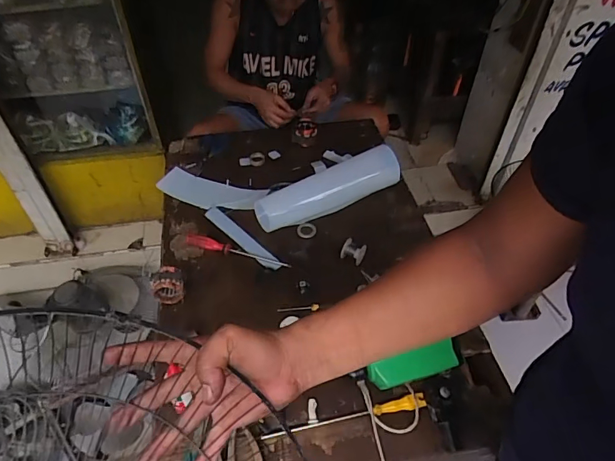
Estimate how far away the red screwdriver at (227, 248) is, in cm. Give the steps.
Opposite edges: (185, 238), (290, 265)
Real size across the line of sight ≈ 24.9 cm
Apparent size = √((290 - 185)² + (265 - 238)²) = 108 px
Focal length ≈ 440 px
Distance = focal length × real size / apparent size = 440 × 24.9 / 108 = 101.4 cm
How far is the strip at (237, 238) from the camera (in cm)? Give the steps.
Opposite edges: (208, 209), (277, 269)
Real size across the line of sight ≈ 21.9 cm
Apparent size = √((277 - 208)² + (269 - 209)²) = 91 px
Distance = focal length × real size / apparent size = 440 × 21.9 / 91 = 105.9 cm
